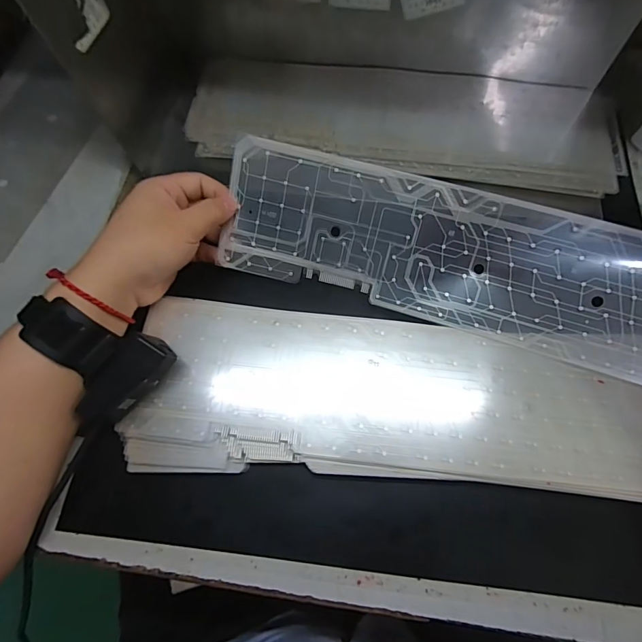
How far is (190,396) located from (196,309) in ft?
0.244

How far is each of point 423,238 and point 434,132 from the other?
153mm

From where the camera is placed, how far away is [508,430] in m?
0.283

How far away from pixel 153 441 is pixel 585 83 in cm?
55.4

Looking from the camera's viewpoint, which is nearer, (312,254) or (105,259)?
(105,259)

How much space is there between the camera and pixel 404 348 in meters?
0.309

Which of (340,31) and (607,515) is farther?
(340,31)

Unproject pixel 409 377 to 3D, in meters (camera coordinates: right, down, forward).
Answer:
(0.072, 0.045, 0.303)

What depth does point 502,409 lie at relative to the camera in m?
0.287

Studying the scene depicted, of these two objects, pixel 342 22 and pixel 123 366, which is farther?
pixel 342 22

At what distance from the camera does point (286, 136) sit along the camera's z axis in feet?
1.323

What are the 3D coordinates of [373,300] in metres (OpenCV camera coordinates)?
(0.048, -0.018, 0.340)

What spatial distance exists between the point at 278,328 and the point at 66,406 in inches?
6.29

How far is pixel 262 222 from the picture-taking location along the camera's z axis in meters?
0.344

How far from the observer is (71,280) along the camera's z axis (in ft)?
0.954

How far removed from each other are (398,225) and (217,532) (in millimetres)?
276

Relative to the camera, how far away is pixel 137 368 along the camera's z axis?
0.962 ft

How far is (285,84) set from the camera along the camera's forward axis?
44.4cm

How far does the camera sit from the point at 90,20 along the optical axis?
12.98 inches

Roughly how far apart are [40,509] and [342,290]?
0.275 metres

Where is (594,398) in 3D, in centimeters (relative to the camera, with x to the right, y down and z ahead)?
(21.6, 6.1, 28.8)
